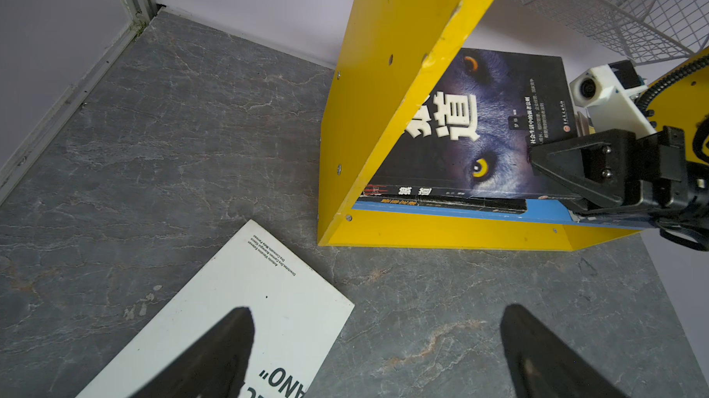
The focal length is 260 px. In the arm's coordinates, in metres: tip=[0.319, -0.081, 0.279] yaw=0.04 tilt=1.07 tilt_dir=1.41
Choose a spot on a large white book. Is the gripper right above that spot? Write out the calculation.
Large white book: at (255, 275)
Spot straight below the gripper: (295, 343)
Gap right in the image ≈ -0.051 m
Gap up in the image ≈ 0.058 m
Image right, in the arm's axes = (cos(yaw), sin(yaw)) = (cos(0.04), sin(0.04)) = (0.999, 0.040)
Image up, in the arm's axes = (-sin(yaw), cos(yaw)) = (-0.040, 0.999)
Move = gap right · image right + gap up · image up = -0.051 · (0.999, 0.040) + 0.058 · (-0.040, 0.999) = (-0.053, 0.056) m
New position = tip + move = (0.319, -0.081) + (-0.053, 0.056) = (0.266, -0.025) m
Length of the move = √((-0.053)² + 0.056²) = 0.077 m
Lined up (within 0.02 m)? 0.077 ≥ 0.02, so no
